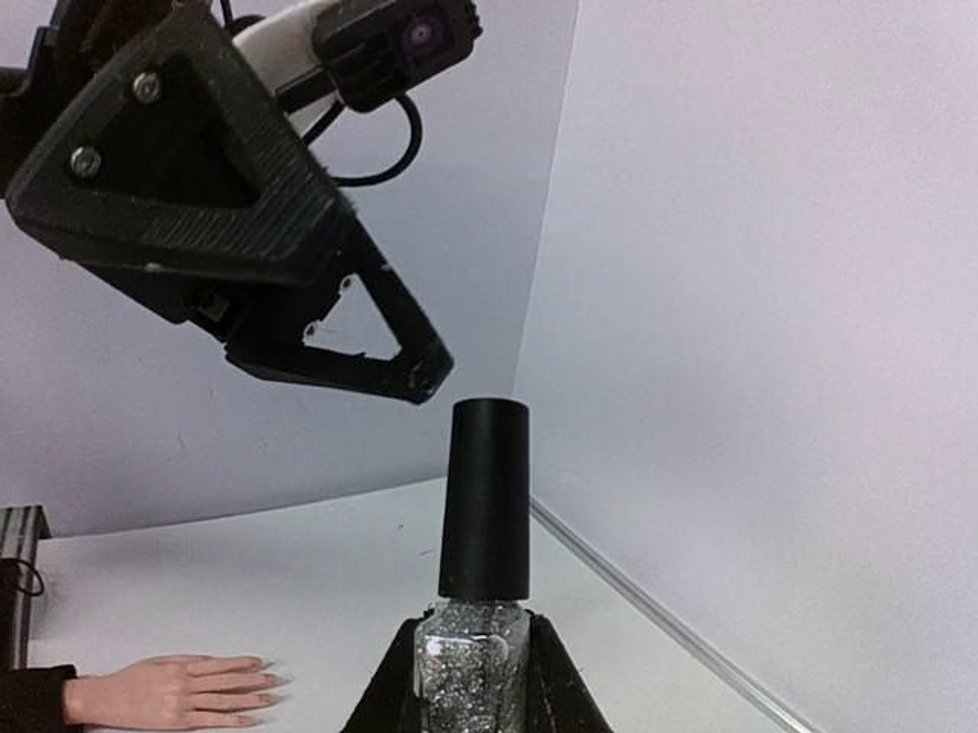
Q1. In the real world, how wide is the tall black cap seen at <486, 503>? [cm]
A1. Somewhere near 1.4 cm.

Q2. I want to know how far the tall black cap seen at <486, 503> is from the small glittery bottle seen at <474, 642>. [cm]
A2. Around 2.3 cm, point to point.

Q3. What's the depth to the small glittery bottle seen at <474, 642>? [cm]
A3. Close to 7.4 cm.

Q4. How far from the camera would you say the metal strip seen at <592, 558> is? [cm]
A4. Looks like 71.2 cm.

